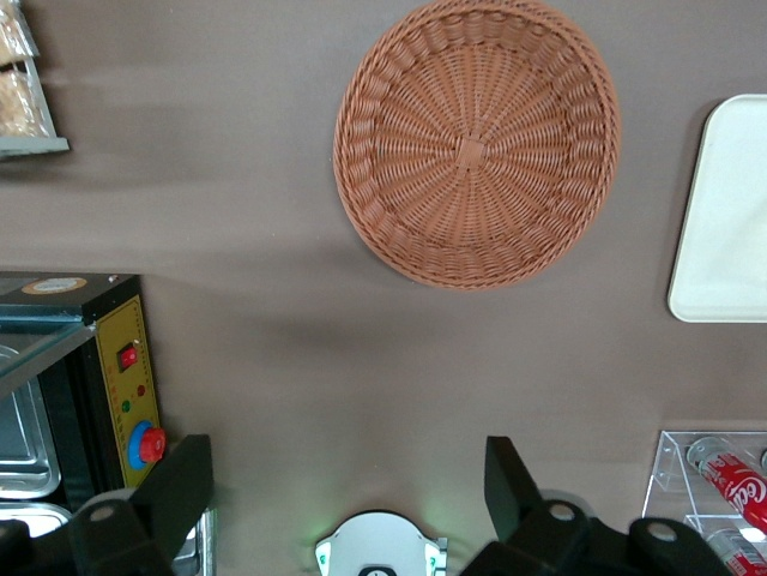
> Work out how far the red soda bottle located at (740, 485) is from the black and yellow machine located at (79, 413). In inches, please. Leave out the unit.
30.6
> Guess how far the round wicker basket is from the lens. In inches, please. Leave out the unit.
20.3
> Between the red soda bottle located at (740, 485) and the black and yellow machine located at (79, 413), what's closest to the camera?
black and yellow machine
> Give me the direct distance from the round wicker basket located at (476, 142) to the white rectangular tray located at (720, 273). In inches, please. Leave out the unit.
13.8
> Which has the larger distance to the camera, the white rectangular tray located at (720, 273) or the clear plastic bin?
clear plastic bin
